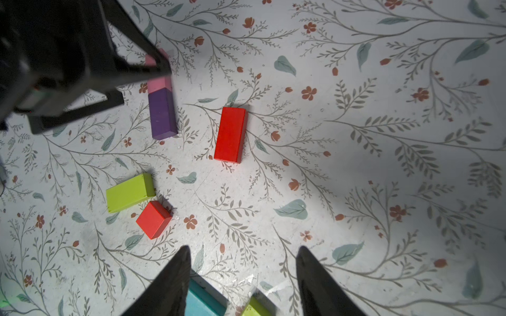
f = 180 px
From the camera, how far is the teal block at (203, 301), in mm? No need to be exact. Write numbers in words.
One hundred eighty-four millimetres
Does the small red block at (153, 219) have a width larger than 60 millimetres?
No
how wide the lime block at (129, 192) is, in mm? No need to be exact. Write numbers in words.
Thirty-two millimetres
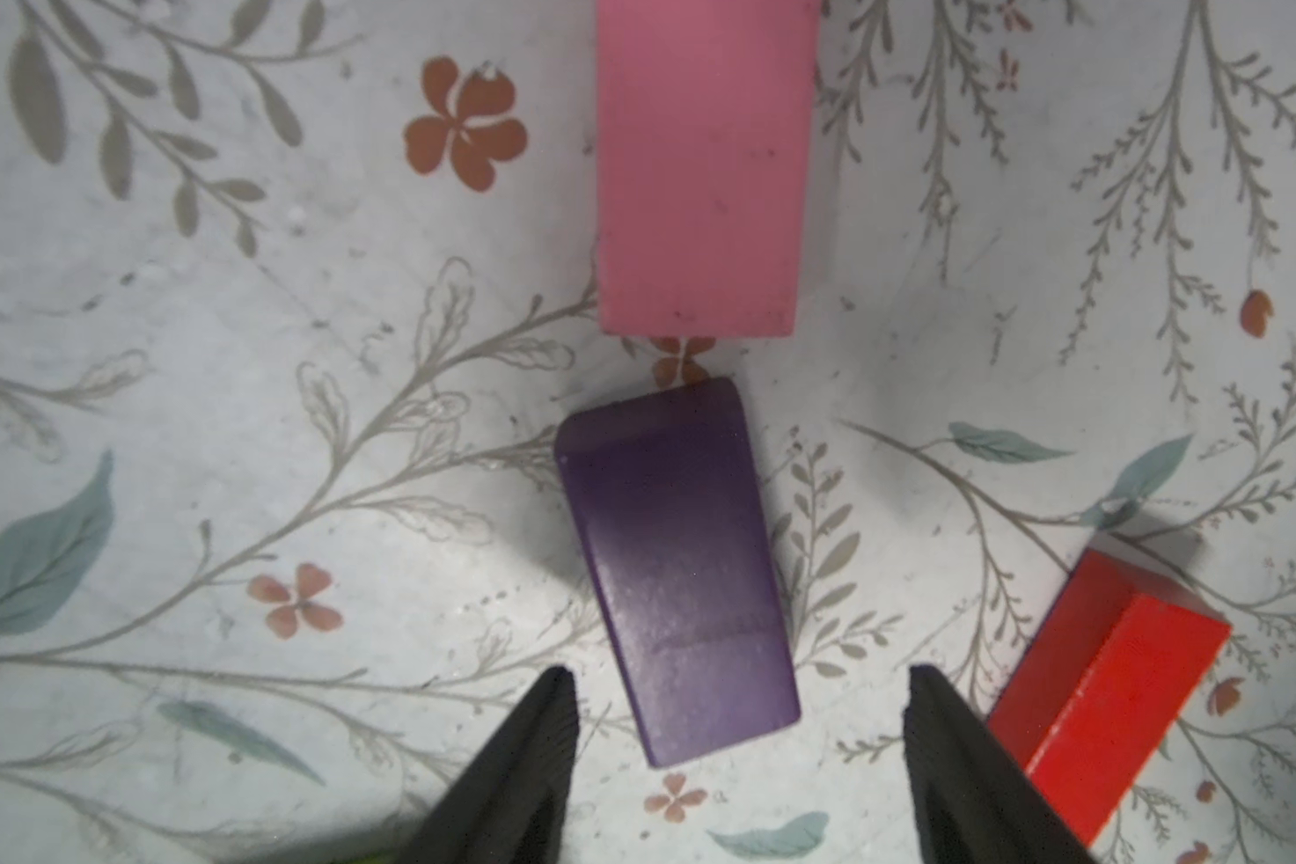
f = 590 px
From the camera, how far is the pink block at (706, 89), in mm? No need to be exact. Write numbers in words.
Seventy-five millimetres
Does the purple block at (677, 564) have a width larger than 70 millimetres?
No
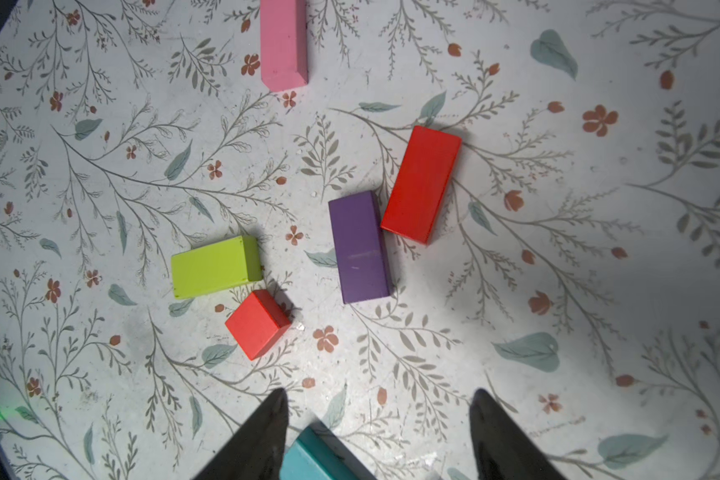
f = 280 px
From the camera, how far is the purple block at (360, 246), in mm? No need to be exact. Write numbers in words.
One hundred sixty-seven millimetres
